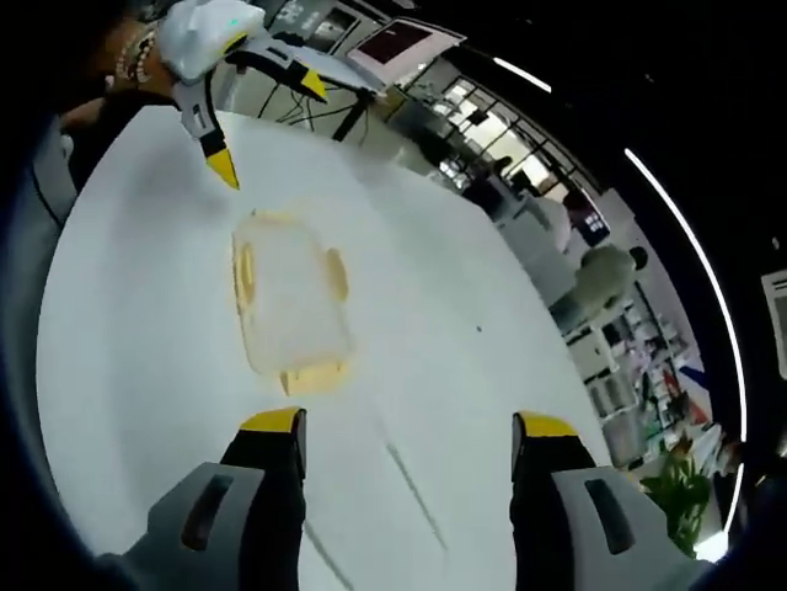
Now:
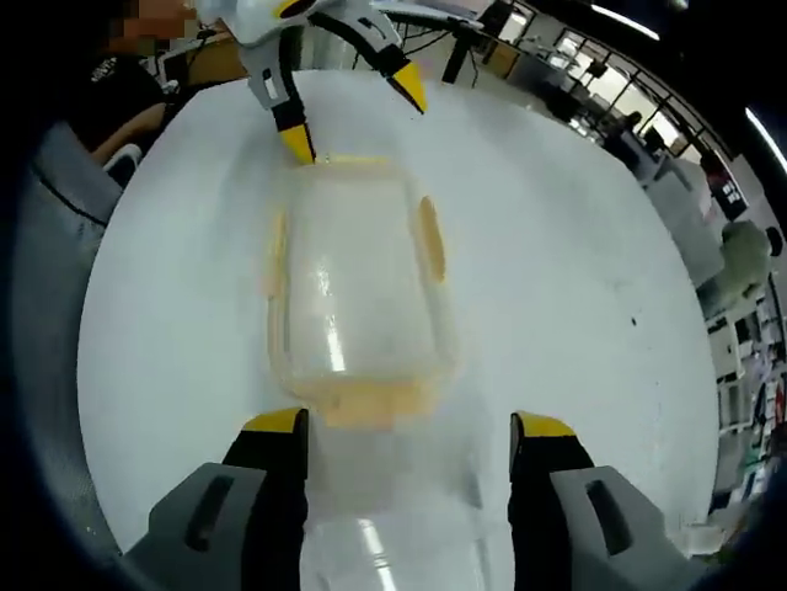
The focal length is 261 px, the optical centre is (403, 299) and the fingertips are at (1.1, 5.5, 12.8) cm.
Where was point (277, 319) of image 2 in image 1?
[248, 324]
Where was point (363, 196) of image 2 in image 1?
[286, 243]
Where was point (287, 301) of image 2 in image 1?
[253, 312]
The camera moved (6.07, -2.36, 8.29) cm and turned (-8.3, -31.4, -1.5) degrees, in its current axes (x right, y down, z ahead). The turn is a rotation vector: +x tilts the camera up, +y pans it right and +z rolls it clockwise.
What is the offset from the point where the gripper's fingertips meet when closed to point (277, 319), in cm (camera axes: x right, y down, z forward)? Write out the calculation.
Same point in image 1: (248, 324)
Lens distortion: too large to triangulate
Depth ≈ 14.4 cm
Right of the camera ≈ -7.6 cm
Down from the camera ≈ 1.2 cm
From the fingertips = (right, down, depth) - fingertips = (-7.6, 1.2, 14.4) - (1.1, 5.5, 12.8) = (-8.7, -4.3, 1.6) cm
If I closed now, would that point be between the fingertips? no
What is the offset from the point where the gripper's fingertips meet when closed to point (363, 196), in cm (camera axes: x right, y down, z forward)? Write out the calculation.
Same point in image 1: (286, 243)
Lens distortion: too large to triangulate
Depth ≈ 19.7 cm
Right of the camera ≈ -3.2 cm
Down from the camera ≈ -8.3 cm
From the fingertips = (right, down, depth) - fingertips = (-3.2, -8.3, 19.7) - (1.1, 5.5, 12.8) = (-4.3, -13.8, 6.9) cm
If I closed now, would that point be between the fingertips? no
